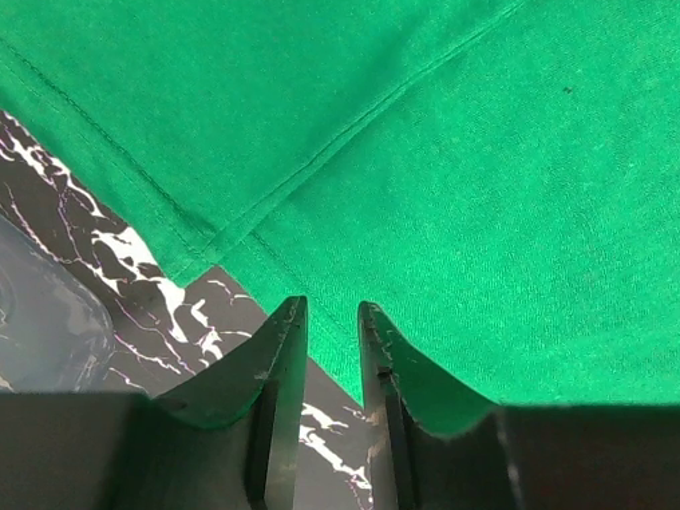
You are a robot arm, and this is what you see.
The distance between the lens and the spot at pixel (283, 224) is 18.0 cm.
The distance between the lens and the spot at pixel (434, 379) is 8.9 cm.
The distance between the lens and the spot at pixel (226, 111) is 15.7 cm.
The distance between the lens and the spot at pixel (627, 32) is 13.2 cm.
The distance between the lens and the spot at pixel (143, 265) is 20.1 cm.
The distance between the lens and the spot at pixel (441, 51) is 13.8 cm.
